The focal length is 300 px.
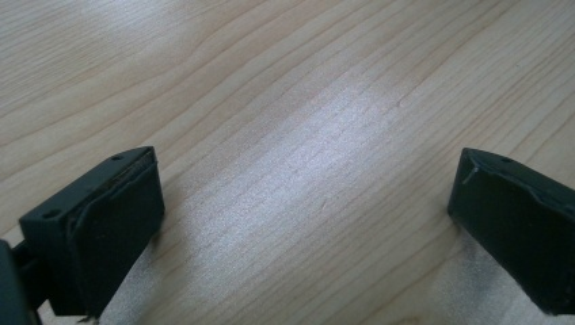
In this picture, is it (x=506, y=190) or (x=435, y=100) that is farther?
(x=435, y=100)

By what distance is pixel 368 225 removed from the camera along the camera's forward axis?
0.096 m

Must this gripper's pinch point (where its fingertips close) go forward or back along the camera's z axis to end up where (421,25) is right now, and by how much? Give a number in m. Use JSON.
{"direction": "forward", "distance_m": 0.019}

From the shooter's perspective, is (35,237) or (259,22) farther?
(259,22)

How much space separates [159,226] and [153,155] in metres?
0.026

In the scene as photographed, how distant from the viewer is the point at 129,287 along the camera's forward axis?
87 millimetres

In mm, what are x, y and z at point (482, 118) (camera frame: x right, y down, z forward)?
(75, -17, 112)

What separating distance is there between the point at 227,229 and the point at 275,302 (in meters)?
0.027

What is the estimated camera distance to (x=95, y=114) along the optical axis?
110mm

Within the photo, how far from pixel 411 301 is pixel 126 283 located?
0.085m

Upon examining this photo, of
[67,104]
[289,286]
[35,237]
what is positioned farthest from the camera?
[67,104]

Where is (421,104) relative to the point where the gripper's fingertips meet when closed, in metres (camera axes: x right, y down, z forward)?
(0.042, -0.024, 0.003)

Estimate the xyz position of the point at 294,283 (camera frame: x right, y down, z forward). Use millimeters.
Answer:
(2, 37, 89)

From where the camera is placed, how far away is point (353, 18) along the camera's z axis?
0.431 feet

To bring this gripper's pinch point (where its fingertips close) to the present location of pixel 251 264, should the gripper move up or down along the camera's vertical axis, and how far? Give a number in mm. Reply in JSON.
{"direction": "down", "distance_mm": 30}

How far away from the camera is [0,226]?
9.3cm

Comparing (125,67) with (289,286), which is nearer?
(289,286)

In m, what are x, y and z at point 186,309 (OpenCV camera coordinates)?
(-0.030, 0.043, 0.085)

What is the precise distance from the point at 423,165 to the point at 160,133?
0.096 metres

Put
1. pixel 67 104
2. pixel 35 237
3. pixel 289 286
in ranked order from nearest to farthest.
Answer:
pixel 35 237, pixel 289 286, pixel 67 104

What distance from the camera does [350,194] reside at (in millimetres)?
100

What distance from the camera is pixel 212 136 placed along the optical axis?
4.22 inches

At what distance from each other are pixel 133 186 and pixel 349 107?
7.9 cm

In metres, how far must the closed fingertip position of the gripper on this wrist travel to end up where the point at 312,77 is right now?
0.037

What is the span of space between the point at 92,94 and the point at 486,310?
0.154 metres

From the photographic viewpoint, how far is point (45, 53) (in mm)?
120

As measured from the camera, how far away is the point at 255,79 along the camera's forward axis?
0.386 feet
